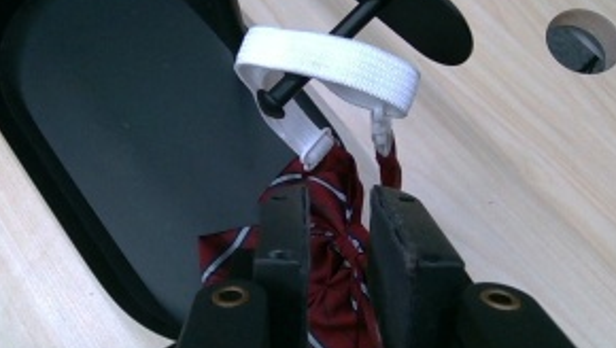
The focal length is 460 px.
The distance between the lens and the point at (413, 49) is 32 centimeters.
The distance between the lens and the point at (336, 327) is 23 centimeters.
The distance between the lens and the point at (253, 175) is 29 centimeters.
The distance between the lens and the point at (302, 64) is 11 centimeters.
